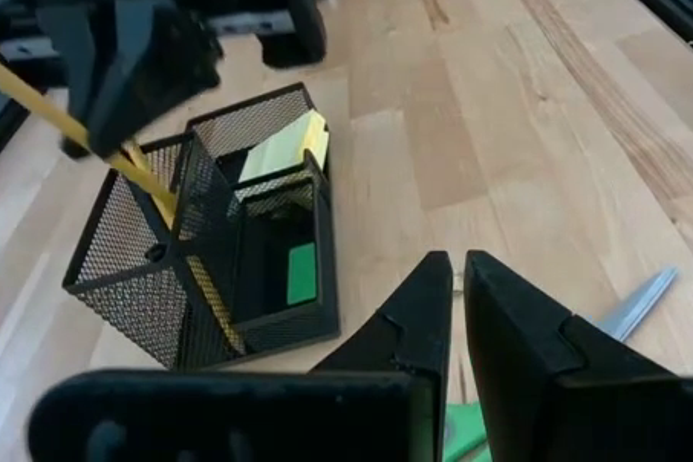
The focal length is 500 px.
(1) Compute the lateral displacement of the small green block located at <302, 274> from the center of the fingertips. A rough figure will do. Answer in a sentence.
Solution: The TCP must translate sideways to align with the small green block located at <302, 274>, by 3 inches to the left.
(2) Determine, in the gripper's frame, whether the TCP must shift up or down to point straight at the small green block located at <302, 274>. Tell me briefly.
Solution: It's down.
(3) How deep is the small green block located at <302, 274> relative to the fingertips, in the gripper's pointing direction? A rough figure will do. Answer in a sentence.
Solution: In the pointing direction, the distance still to close between the jaws and the small green block located at <302, 274> is 7 inches.
